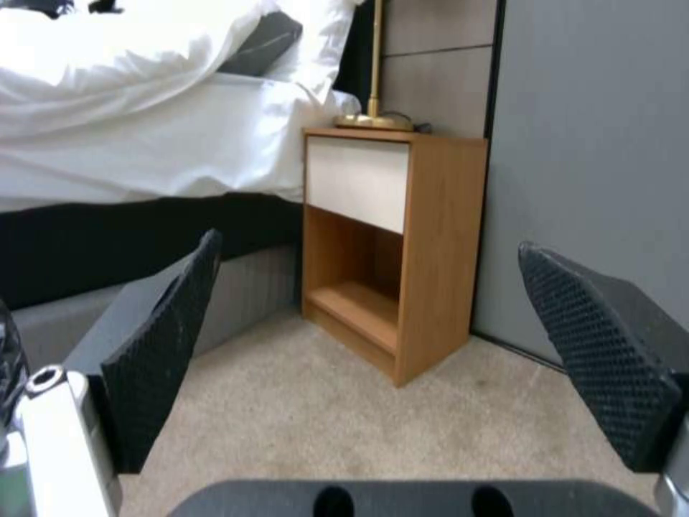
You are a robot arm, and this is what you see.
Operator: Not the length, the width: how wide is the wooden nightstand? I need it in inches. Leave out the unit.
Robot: 18.9
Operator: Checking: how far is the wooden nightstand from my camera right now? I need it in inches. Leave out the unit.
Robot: 29.2
